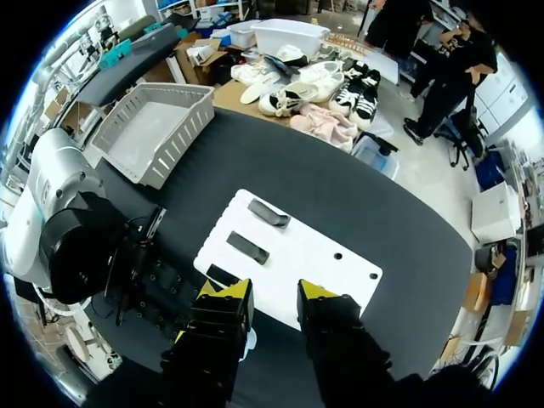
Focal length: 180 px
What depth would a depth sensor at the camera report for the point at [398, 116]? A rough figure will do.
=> around 137 cm
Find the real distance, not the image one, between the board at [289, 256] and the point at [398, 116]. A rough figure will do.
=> around 201 cm
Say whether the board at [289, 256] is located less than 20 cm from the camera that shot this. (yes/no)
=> no
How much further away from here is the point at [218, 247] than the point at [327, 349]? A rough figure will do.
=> around 23 cm
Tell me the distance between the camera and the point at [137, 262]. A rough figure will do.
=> around 10 cm
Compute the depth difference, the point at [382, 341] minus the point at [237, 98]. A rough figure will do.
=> around -44 cm
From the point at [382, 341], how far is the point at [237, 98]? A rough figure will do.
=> around 98 cm
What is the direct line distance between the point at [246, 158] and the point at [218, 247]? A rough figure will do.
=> around 17 cm
